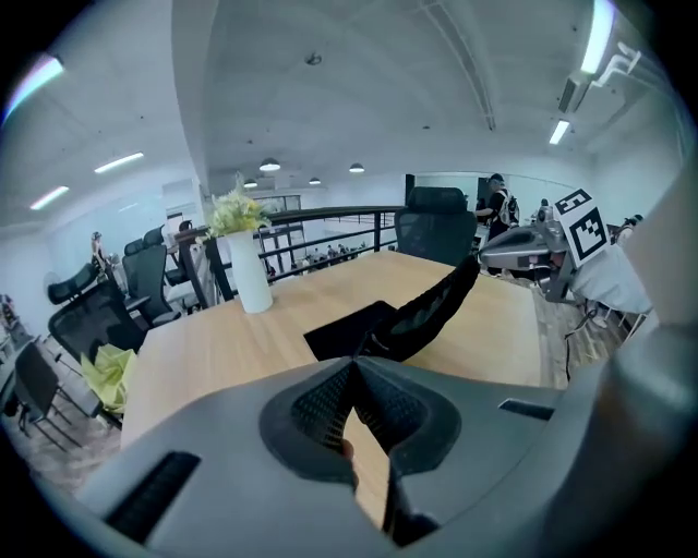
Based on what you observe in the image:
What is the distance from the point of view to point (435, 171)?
4.586 m

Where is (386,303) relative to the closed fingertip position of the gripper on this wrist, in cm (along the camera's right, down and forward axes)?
(9.9, 2.4, 35.4)

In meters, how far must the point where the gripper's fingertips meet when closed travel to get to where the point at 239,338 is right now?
0.379

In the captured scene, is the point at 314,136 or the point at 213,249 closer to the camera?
the point at 213,249

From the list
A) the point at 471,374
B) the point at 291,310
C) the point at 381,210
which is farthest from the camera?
the point at 381,210

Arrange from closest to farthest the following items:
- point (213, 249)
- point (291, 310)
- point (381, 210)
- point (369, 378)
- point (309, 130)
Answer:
point (369, 378) < point (291, 310) < point (213, 249) < point (381, 210) < point (309, 130)

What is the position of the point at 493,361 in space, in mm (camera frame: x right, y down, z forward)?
(291, 171, 247)

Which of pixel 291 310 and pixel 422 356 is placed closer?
pixel 422 356

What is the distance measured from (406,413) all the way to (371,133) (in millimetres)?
5500

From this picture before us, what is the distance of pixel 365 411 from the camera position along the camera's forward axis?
0.300ft

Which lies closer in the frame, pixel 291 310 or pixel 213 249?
pixel 291 310

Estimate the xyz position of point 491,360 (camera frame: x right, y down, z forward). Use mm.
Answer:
(288, 170, 251)

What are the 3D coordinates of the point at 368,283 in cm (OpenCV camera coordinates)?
(6.7, 2.6, 59.0)

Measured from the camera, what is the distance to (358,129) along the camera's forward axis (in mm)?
3528

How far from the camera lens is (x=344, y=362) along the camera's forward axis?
9.8 centimetres

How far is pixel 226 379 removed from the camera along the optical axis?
0.795ft

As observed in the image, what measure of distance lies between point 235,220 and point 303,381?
1.351 ft

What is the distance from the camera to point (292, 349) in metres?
0.325

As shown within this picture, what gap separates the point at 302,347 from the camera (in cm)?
33.2

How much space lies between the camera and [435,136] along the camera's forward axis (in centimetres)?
328.4

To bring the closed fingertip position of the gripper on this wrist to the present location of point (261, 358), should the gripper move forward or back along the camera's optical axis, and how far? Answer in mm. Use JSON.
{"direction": "forward", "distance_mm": 190}

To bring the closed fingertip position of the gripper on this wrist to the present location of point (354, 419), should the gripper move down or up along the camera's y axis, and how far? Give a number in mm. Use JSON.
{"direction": "down", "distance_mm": 155}

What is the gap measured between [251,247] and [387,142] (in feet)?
17.879

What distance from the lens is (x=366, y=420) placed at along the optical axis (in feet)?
0.297

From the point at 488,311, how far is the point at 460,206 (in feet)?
2.415

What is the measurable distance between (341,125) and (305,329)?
5008 mm

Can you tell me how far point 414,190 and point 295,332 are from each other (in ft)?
3.320
